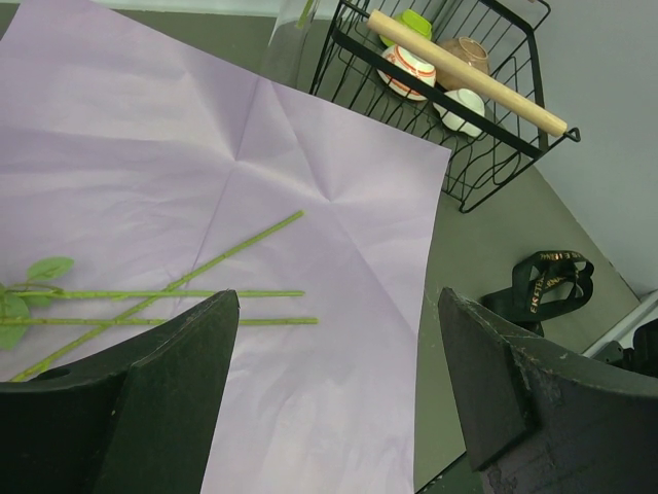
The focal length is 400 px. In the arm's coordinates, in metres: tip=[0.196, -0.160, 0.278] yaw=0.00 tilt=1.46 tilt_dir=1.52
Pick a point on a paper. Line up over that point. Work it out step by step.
Paper: at (151, 154)
Where the gripper would land: (228, 420)
Error right in the image: about -0.128 m
Error up in the image: about 0.272 m
Image right, in the arm's axes = (cos(yaw), sin(yaw)) = (cos(0.00), sin(0.00)) = (1.000, 0.000)
Image up, in the arm's axes = (-sin(yaw), cos(yaw)) = (0.000, 1.000)
Move = error right * image right + error up * image up = -0.128 * (1.000, 0.000) + 0.272 * (0.000, 1.000) = (-0.128, 0.272) m
Goal = tip + move = (0.196, -0.160) + (-0.128, 0.272) = (0.068, 0.112) m
Length of the move = sqrt((-0.128)^2 + 0.272^2) = 0.301 m
Lined up before the move (within 0.02 m)? 0.301 >= 0.02, so no
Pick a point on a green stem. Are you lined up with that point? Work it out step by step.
Green stem: at (270, 231)
Where the gripper would land: (228, 420)
Error right in the image: about 0.019 m
Error up in the image: about 0.208 m
Image right, in the arm's axes = (cos(yaw), sin(yaw)) = (cos(0.00), sin(0.00)) = (1.000, 0.000)
Image up, in the arm's axes = (-sin(yaw), cos(yaw)) = (0.000, 1.000)
Move = error right * image right + error up * image up = 0.019 * (1.000, 0.000) + 0.208 * (0.000, 1.000) = (0.019, 0.208) m
Goal = tip + move = (0.196, -0.160) + (0.019, 0.208) = (0.215, 0.048) m
Length of the move = sqrt(0.019^2 + 0.208^2) = 0.209 m
Lined up (within 0.02 m)? 0.209 >= 0.02, so no
